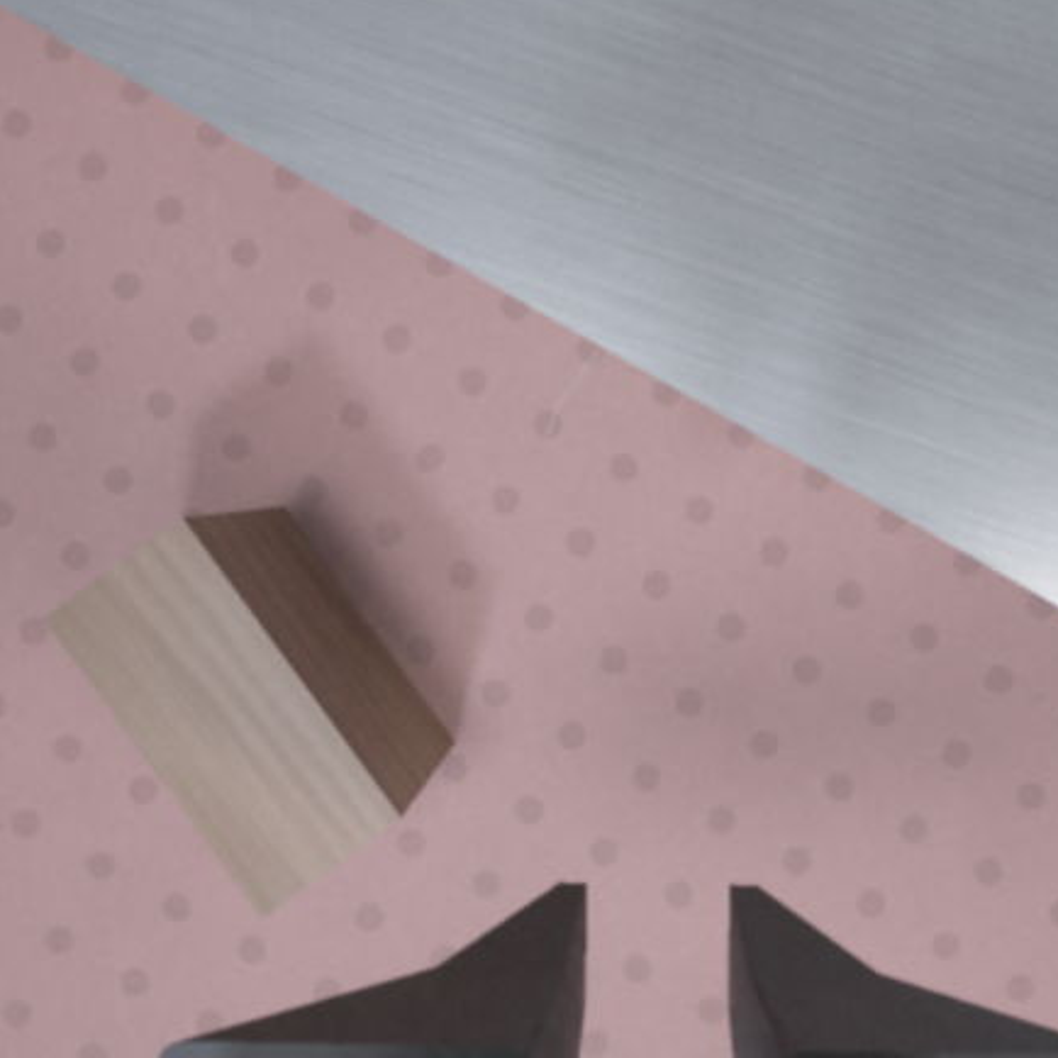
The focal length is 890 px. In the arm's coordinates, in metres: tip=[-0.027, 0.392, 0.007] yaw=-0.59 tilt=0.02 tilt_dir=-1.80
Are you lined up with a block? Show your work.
Block: pixel (257, 695)
Where the gripper would land: (657, 747)
Error right in the image: about -0.073 m
Error up in the image: about 0.023 m
Image right, in the arm's axes = (cos(yaw), sin(yaw)) = (cos(-0.59), sin(-0.59)) = (0.831, -0.556)
Image up, in the arm's axes = (-sin(yaw), cos(yaw)) = (0.556, 0.831)
Move = error right * image right + error up * image up = -0.073 * (0.831, -0.556) + 0.023 * (0.556, 0.831) = (-0.048, 0.060) m
New position = tip + move = (-0.027, 0.392) + (-0.048, 0.060) = (-0.075, 0.452) m
Length of the move = sqrt((-0.048)^2 + 0.060^2) = 0.077 m
Lined up (within 0.02 m)? 0.077 >= 0.02, so no
